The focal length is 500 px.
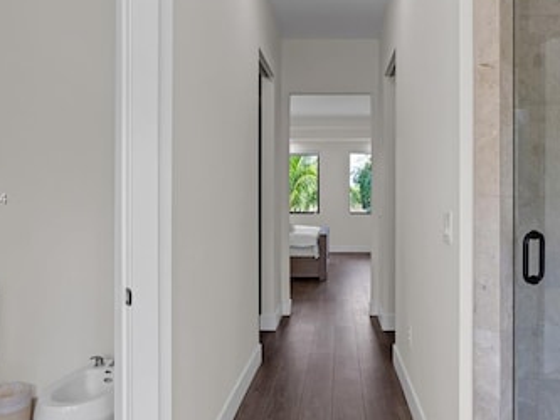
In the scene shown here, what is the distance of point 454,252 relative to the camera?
68.5 inches

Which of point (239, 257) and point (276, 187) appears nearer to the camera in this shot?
point (239, 257)

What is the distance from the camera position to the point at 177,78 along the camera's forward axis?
1.81 m

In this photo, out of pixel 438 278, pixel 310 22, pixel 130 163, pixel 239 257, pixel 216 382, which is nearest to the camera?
pixel 130 163

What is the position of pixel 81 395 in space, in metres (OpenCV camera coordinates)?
(-0.86, 0.81, 2.31)

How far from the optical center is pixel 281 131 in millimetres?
4879

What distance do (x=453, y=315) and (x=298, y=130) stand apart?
887 centimetres

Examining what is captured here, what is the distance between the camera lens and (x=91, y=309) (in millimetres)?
2747

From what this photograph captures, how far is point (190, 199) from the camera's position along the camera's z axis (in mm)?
1993

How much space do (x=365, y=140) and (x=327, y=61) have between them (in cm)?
573

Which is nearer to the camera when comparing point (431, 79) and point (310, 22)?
point (431, 79)

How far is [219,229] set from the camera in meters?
2.47

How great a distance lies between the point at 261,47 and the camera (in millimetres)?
3743

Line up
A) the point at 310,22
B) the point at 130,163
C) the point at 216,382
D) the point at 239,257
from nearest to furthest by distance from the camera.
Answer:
the point at 130,163 < the point at 216,382 < the point at 239,257 < the point at 310,22

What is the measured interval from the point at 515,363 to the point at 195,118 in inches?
59.7

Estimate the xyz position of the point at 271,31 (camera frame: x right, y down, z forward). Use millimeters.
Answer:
(-55, -1518, 4220)

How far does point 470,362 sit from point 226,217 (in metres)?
1.41

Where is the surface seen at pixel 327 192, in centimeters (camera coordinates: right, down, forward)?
(108, -40, 1097)

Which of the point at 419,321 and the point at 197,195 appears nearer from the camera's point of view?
the point at 197,195

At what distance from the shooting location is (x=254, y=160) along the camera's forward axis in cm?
353

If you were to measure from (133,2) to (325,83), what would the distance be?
11.4ft

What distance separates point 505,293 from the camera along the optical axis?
1.62 meters

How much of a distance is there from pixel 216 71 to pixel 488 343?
1664mm
